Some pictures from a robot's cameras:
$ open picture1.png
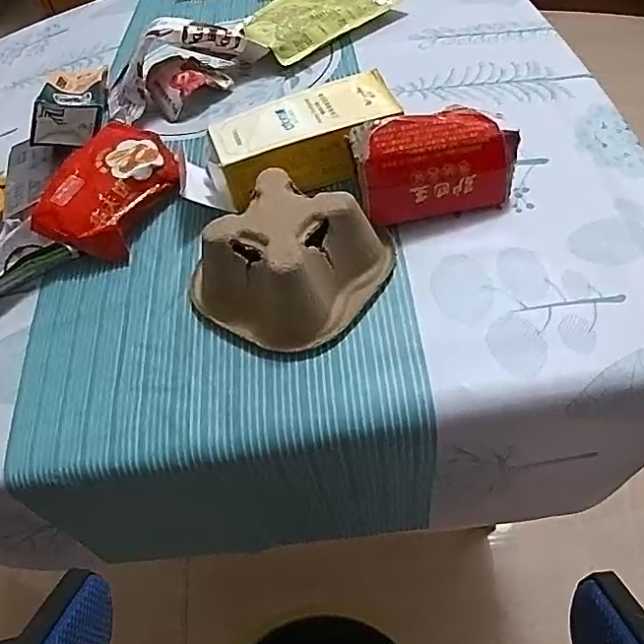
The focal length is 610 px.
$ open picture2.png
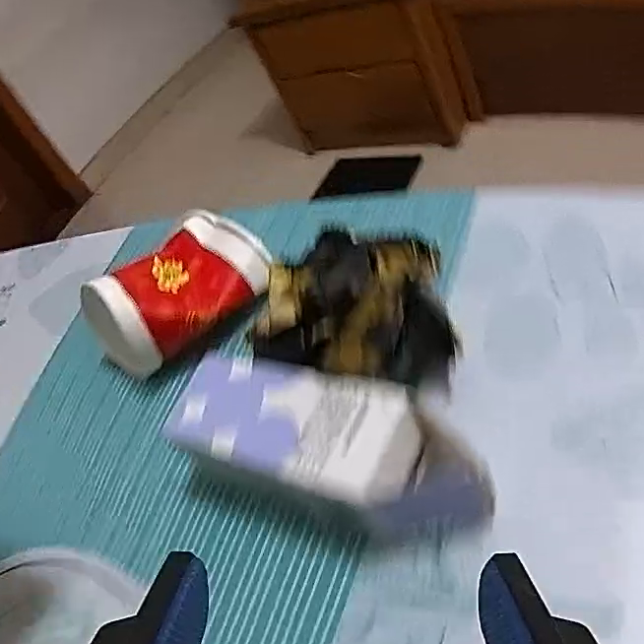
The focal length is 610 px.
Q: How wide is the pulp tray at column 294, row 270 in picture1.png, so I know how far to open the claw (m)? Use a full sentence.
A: To grasp the pulp tray at column 294, row 270 in picture1.png, the gripper must open about 0.10 m.
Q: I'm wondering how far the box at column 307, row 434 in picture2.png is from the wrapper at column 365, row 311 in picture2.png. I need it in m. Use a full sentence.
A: The real-world distance between the wrapper at column 365, row 311 in picture2.png and the box at column 307, row 434 in picture2.png is approximately 0.05 m.
